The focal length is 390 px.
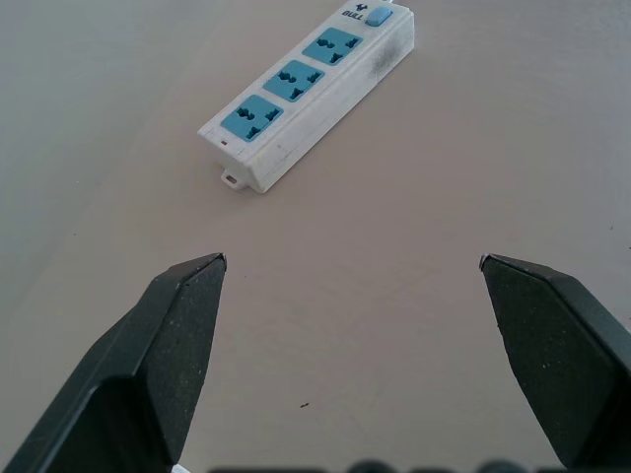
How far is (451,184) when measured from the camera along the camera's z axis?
0.816ft

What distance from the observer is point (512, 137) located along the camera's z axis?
0.837 ft

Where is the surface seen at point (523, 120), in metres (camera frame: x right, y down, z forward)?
(0.140, -0.079, 0.259)

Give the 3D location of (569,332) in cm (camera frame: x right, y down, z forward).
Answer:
(4.6, 1.7, 6.9)

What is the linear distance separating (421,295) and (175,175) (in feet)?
0.671

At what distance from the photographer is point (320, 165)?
278 mm

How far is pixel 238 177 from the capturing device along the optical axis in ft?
0.879

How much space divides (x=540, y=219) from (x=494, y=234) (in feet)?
0.093

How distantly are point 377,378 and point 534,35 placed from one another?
0.920 ft

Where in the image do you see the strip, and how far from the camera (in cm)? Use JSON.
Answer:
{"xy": [311, 93], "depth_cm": 25.5}

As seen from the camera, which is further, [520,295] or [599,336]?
[520,295]

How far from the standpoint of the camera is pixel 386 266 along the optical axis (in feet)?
0.764

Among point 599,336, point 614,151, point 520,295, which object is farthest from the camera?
point 614,151

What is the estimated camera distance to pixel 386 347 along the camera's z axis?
211mm

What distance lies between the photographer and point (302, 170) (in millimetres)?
279

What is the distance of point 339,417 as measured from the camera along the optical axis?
0.200m

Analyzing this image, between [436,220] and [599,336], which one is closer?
[599,336]

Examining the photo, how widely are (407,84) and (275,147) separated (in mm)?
122
